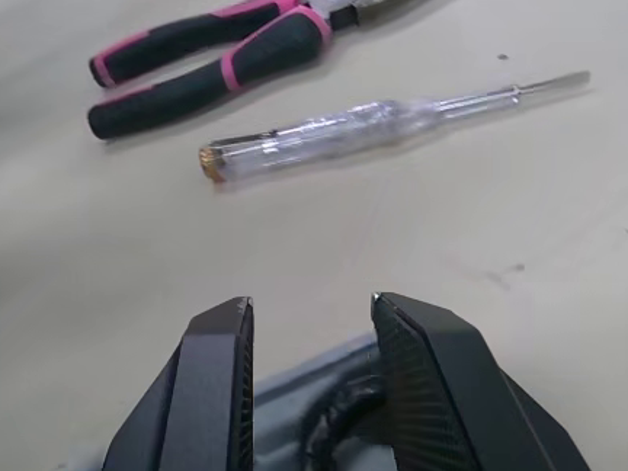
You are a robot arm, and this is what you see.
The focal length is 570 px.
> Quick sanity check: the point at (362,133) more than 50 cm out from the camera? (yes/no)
No.
